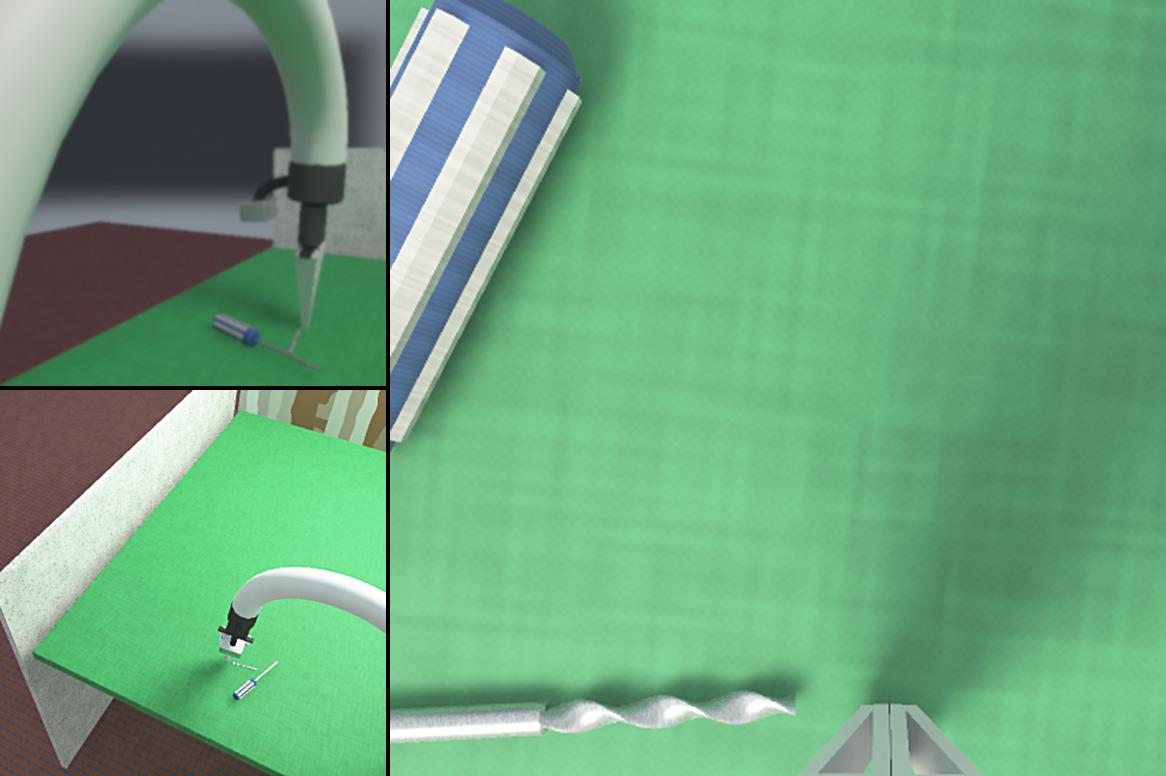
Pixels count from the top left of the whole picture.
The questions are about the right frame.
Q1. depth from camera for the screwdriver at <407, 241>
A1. 0.112 m

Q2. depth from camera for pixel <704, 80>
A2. 0.129 m

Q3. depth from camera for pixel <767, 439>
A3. 0.131 m

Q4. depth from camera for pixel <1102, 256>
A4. 0.128 m

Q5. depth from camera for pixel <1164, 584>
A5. 0.130 m

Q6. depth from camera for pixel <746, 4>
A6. 0.128 m

